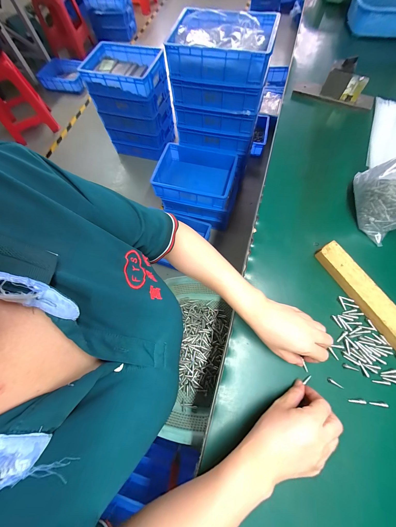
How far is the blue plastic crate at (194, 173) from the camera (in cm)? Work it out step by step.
Opposite edges: (154, 169), (237, 184)
Physical size ≈ 47.0 cm
Apparent size = sqrt((237 - 154)^2 + (184 - 169)^2) = 84 px
Focal length ≈ 200 px
Distance from the camera = focal length * physical size / apparent size = 200 * 47.0 / 84 = 111.9 cm
